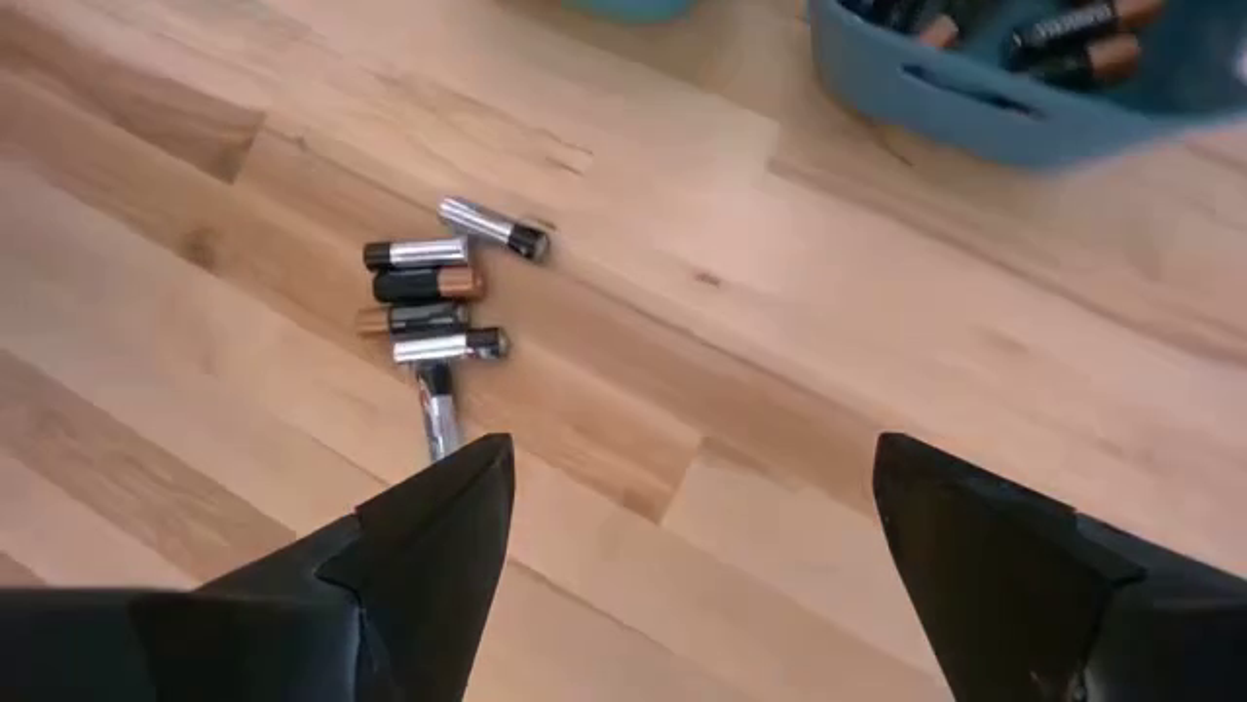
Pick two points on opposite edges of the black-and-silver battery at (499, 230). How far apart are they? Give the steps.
True size ≈ 5.3 cm
Edge pixels: (438, 208), (547, 249)
Apparent size = √((547 − 438)² + (249 − 208)²) = 116 px
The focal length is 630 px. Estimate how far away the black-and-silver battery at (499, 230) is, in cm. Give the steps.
Depth = focal length × true size ÷ apparent size = 630 × 5.3 ÷ 116 = 28.8 cm
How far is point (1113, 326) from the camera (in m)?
0.241
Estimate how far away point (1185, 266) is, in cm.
23.8
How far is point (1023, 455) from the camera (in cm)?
24.4
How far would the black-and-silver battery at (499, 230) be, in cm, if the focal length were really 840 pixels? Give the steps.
Depth = focal length × true size ÷ apparent size = 840 × 5.3 ÷ 116 = 38.4 cm
